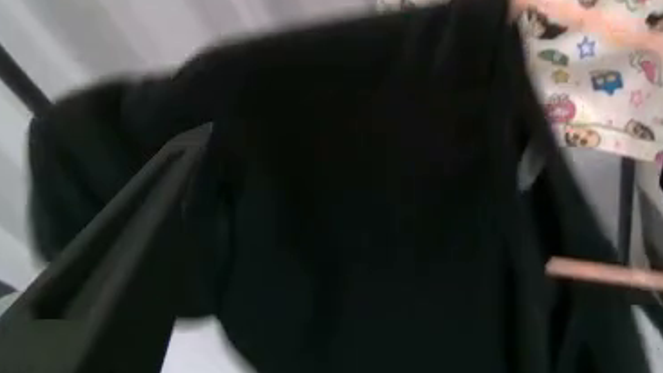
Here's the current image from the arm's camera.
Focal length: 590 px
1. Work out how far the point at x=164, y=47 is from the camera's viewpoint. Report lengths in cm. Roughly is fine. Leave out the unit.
145
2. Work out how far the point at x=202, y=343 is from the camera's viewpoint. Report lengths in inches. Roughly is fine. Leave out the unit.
60
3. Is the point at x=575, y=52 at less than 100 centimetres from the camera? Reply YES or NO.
YES.
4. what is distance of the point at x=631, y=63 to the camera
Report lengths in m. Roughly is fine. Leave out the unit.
0.72
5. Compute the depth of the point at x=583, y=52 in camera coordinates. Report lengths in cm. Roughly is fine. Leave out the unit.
70
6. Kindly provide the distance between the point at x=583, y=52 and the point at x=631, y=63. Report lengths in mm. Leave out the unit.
78
